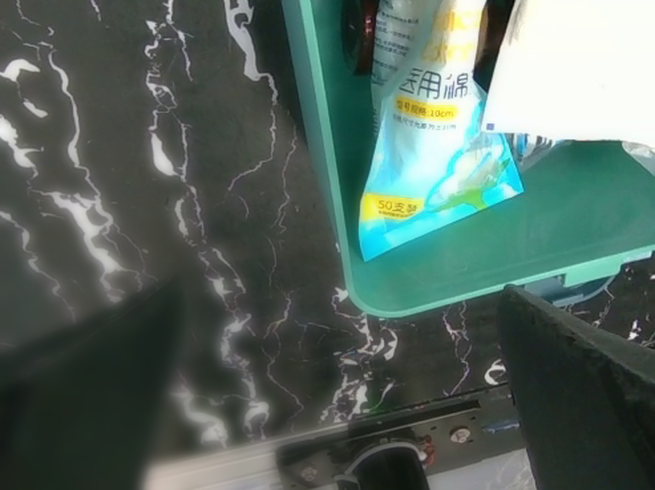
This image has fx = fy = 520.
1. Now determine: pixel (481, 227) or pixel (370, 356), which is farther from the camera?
pixel (370, 356)
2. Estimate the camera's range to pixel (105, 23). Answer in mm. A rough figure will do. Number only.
242
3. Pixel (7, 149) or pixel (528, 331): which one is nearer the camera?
pixel (528, 331)
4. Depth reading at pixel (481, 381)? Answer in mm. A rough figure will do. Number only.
477
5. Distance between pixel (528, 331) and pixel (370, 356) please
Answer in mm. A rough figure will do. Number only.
311
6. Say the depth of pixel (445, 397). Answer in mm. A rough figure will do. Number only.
487
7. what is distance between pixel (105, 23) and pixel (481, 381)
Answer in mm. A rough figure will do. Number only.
410
